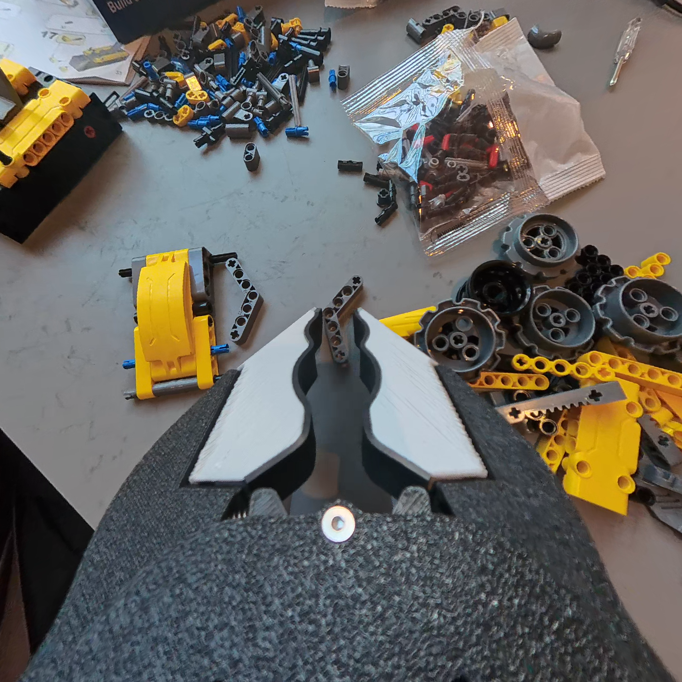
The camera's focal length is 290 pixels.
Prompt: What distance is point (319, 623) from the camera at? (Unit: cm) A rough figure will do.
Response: 4

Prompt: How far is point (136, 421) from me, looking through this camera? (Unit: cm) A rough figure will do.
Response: 15

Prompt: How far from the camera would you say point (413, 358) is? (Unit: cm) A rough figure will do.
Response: 10

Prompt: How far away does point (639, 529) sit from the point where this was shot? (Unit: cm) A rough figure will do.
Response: 13

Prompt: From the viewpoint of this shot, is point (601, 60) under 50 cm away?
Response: yes

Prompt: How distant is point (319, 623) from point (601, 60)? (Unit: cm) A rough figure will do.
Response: 34

